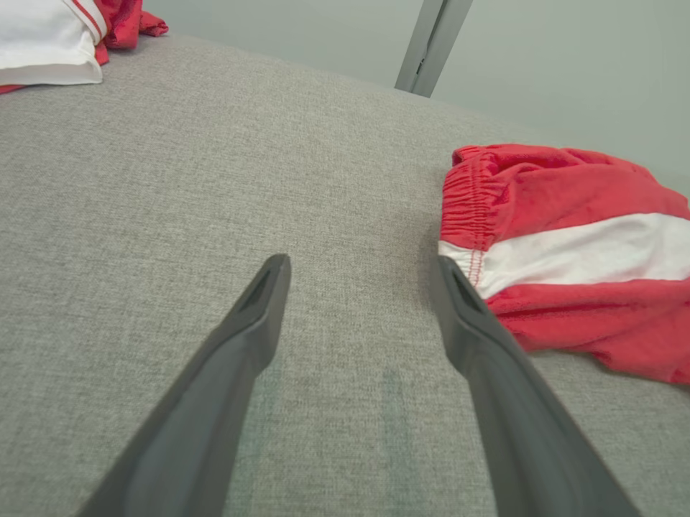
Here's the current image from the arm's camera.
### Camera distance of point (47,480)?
roughly 9.9cm

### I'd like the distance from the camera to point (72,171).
roughly 16.8cm

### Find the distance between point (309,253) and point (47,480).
roughly 12.0cm

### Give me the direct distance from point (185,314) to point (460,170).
roughly 13.3cm

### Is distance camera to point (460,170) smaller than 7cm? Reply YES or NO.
NO

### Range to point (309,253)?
roughly 17.1cm

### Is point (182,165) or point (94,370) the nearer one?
point (94,370)

